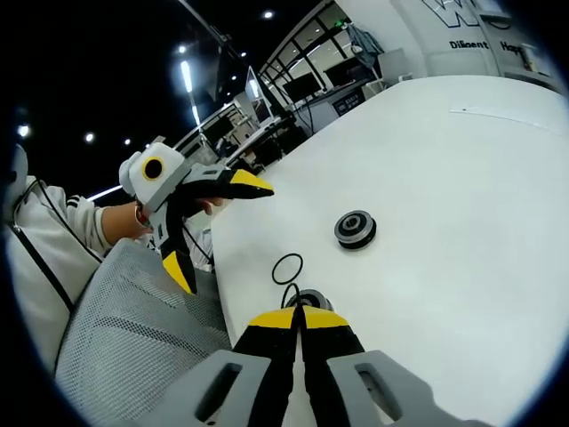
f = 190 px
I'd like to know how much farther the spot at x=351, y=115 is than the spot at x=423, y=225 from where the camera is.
~17.4 inches
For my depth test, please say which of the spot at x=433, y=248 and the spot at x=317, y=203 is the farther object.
the spot at x=317, y=203
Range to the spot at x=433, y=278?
~4.5 inches
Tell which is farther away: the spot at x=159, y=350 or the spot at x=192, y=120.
the spot at x=192, y=120
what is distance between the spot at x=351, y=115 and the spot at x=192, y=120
~208.9 inches
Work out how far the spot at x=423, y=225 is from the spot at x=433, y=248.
~1.2 inches
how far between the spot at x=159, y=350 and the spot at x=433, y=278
~10.9 inches
